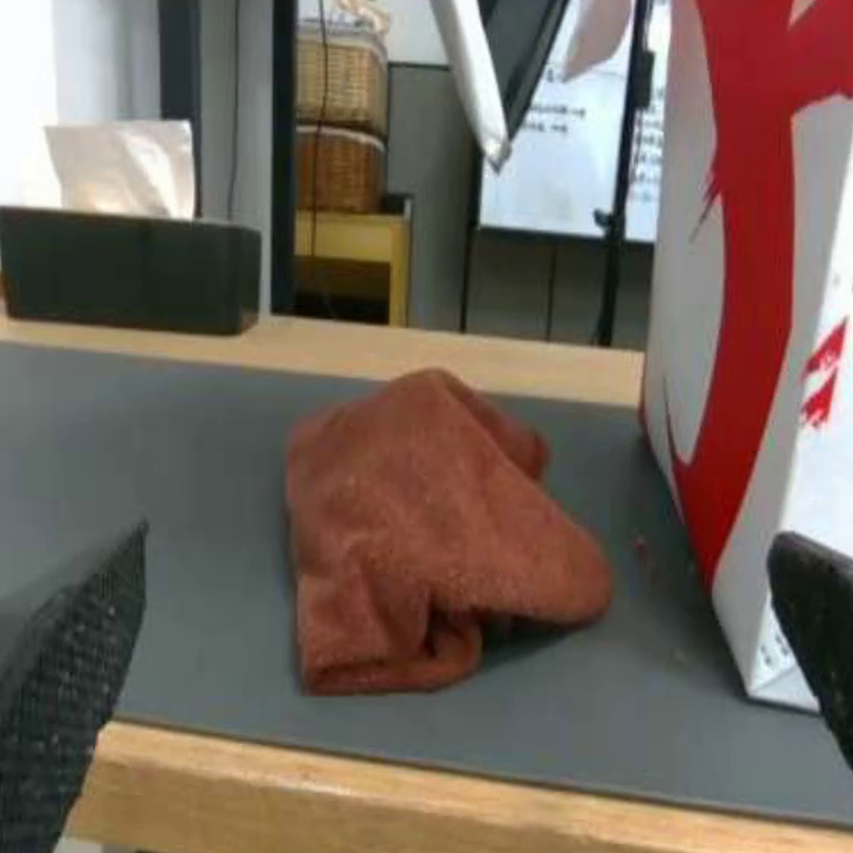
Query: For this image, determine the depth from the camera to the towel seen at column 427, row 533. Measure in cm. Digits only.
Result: 22.9
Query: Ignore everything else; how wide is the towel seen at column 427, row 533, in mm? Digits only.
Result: 86
